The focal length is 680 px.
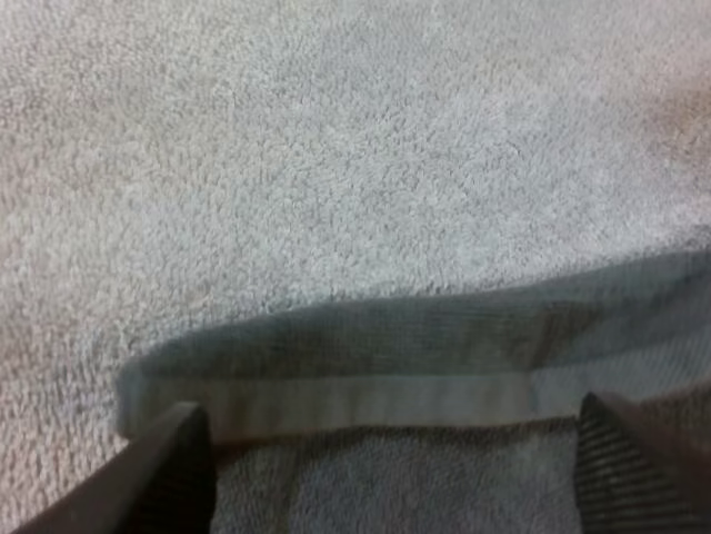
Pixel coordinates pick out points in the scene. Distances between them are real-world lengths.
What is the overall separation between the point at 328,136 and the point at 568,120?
4.13 inches

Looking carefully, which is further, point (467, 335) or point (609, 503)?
point (467, 335)

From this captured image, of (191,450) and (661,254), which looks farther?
(661,254)

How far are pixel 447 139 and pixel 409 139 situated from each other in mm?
16

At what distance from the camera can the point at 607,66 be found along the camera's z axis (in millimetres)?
289

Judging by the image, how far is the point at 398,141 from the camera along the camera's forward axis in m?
0.245

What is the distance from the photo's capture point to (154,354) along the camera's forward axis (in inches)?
7.74

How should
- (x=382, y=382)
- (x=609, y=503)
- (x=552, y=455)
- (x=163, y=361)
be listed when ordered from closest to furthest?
1. (x=609, y=503)
2. (x=163, y=361)
3. (x=382, y=382)
4. (x=552, y=455)

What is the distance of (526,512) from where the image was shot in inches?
9.60

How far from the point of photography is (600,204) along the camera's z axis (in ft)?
0.909

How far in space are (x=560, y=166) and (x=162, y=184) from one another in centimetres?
15.4

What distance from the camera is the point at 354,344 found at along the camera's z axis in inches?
8.78

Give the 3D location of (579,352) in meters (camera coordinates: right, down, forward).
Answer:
(0.079, 0.027, 0.255)

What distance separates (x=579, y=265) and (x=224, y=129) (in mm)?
145

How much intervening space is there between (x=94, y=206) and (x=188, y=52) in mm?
59

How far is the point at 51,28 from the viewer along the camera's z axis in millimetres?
204

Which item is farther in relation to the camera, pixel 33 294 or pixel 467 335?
pixel 467 335

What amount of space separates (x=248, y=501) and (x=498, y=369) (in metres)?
0.097

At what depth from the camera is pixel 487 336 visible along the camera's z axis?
242 millimetres

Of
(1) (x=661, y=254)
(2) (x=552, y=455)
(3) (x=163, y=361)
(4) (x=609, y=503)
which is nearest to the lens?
(4) (x=609, y=503)

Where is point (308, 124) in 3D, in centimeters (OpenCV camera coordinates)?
(-2.1, -5.3, 23.2)

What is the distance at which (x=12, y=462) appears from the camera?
185 millimetres

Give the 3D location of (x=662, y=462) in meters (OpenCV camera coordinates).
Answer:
(0.033, 0.021, 0.078)
